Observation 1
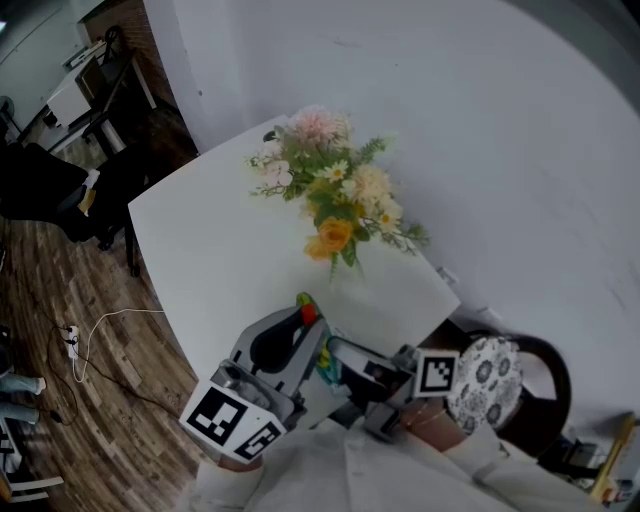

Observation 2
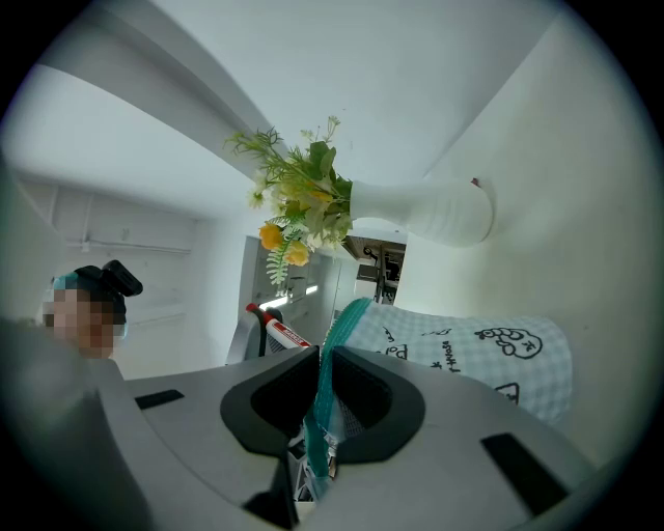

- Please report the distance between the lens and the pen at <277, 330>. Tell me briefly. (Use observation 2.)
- Estimated at 0.129 m.
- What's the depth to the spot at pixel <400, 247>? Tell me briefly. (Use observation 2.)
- Roughly 2.518 m from the viewpoint.
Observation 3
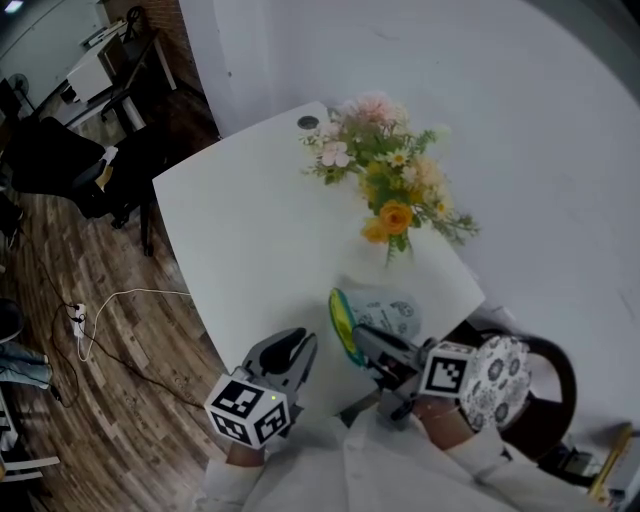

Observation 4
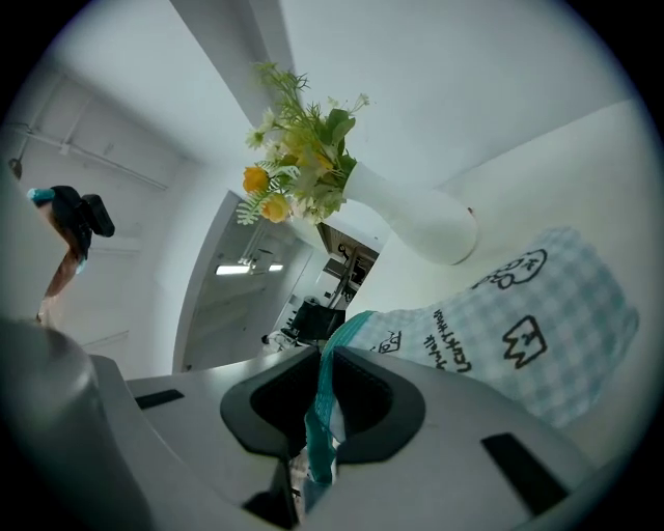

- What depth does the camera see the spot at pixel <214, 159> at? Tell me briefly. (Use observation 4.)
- I'd say 1.052 m.
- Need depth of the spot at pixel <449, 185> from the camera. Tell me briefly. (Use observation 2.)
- 0.159 m from the camera.
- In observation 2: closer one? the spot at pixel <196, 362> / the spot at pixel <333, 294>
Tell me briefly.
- The spot at pixel <196, 362> is the nearer one.
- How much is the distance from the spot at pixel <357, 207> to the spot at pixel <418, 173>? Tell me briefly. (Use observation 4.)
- I get 0.610 m.
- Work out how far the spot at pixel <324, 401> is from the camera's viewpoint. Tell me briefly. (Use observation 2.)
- It's about 0.093 m away.
